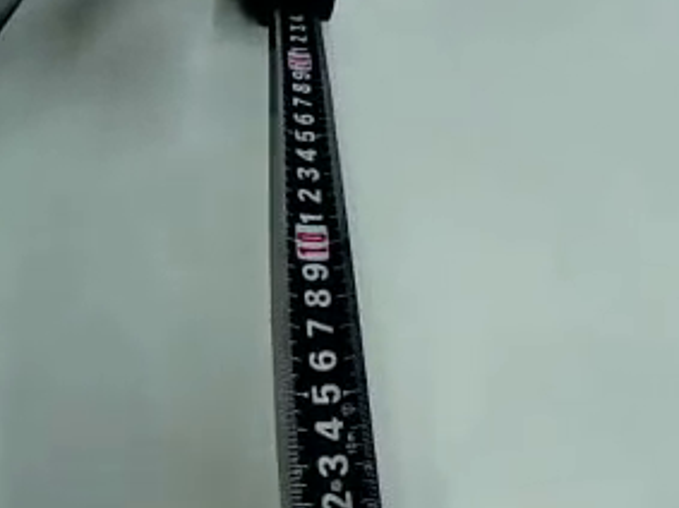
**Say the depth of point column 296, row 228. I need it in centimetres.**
About 16.1 centimetres

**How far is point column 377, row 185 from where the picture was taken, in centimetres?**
About 18.9 centimetres

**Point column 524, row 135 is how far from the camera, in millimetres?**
About 204 millimetres

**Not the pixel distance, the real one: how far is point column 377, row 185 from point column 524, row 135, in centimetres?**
About 7.1 centimetres

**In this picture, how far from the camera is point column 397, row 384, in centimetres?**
About 14.9 centimetres

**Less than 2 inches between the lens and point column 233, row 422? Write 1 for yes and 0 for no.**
0

